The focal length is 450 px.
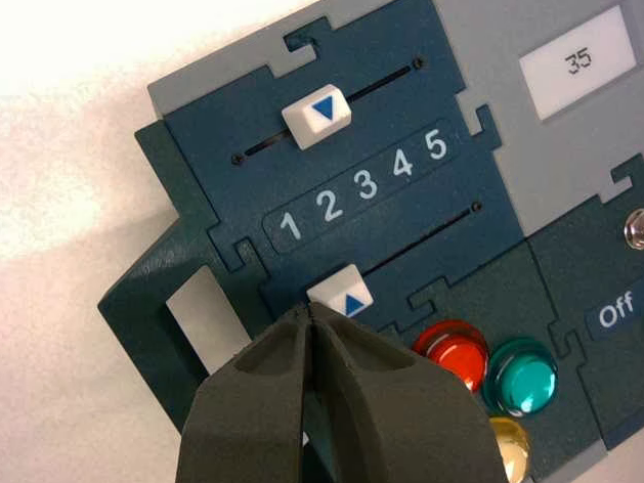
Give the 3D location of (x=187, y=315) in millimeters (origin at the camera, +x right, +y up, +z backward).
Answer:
(-71, -39, -229)

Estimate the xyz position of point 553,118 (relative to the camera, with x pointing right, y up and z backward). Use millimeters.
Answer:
(89, 48, -180)

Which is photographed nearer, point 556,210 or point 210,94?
point 210,94

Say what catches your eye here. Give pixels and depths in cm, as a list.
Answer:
- twin white knob [316,116]: 13.2 cm
- bottom slider [342,291]: 15.2 cm

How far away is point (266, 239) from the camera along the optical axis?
14.8 cm

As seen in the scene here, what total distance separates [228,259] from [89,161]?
0.11 m

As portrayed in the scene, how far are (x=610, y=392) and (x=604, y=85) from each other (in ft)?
0.43

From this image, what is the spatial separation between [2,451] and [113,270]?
4.32 inches

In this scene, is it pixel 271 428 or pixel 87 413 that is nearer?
pixel 271 428

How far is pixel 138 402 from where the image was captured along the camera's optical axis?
0.747 feet

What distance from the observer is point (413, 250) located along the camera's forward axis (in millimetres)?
167

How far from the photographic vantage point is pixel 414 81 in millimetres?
158

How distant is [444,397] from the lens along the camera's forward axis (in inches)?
3.07

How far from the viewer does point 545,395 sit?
0.596ft

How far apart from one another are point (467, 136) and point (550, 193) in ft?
0.14

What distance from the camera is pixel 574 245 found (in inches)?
7.43

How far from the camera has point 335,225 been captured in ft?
0.51

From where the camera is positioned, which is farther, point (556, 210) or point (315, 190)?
point (556, 210)
